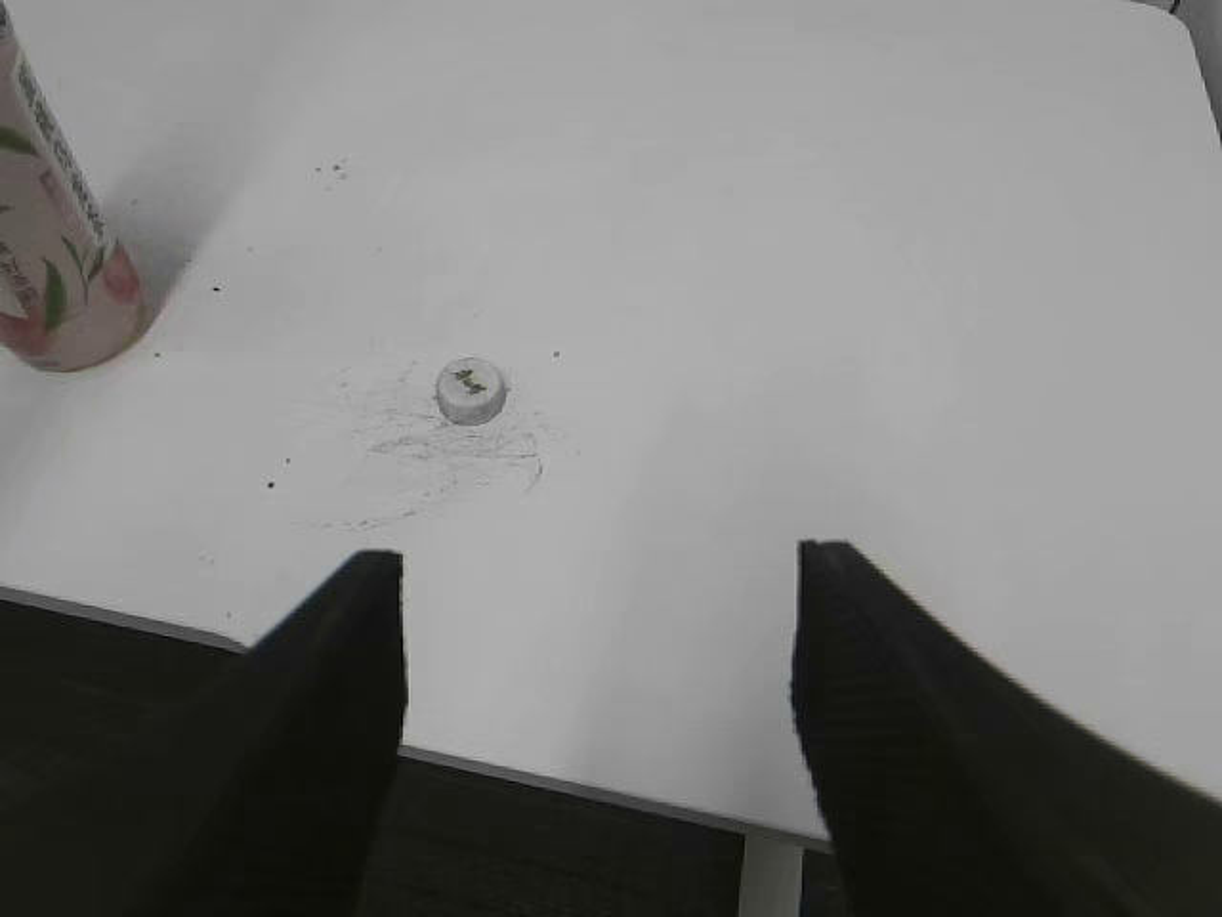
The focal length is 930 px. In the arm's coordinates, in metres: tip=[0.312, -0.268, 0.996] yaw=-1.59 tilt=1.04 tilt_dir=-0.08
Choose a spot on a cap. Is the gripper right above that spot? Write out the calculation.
Cap: pixel (470, 388)
Spot straight below the gripper: (529, 903)
Offset right in the image ≈ -0.034 m
Offset up in the image ≈ 0.202 m
Image right, in the arm's axes = (cos(yaw), sin(yaw)) = (cos(-1.59), sin(-1.59)) = (-0.019, -1.000)
Image up, in the arm's axes = (-sin(yaw), cos(yaw)) = (1.000, -0.019)
Move = offset right · image right + offset up · image up = -0.034 · (-0.019, -1.000) + 0.202 · (1.000, -0.019) = (0.203, 0.030) m
Goal = tip + move = (0.312, -0.268) + (0.203, 0.030) = (0.515, -0.238) m
Length of the move = √(0.203² + 0.030²) = 0.205 m
Lined up (within 0.02 m)? 0.205 ≥ 0.02, so no
